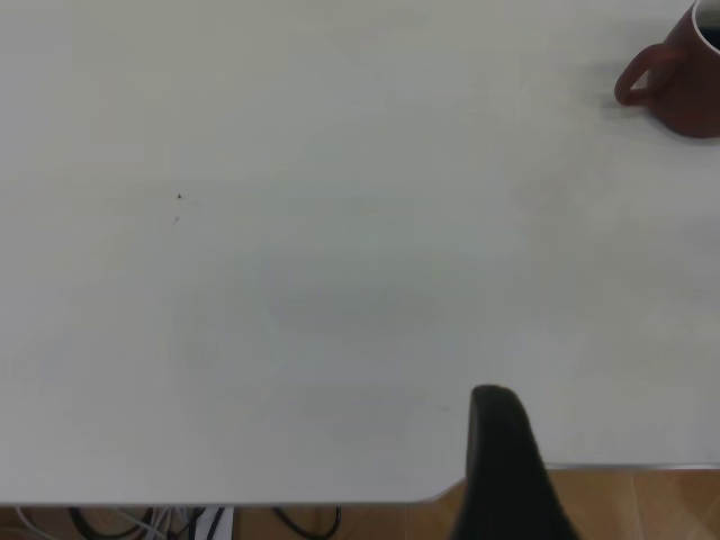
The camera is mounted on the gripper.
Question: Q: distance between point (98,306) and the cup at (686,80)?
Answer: 46.8 centimetres

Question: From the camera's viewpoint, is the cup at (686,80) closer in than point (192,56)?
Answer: Yes

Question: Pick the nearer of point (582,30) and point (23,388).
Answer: Point (23,388)

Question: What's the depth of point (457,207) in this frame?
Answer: 54.5 centimetres

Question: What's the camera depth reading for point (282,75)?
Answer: 60.0 centimetres

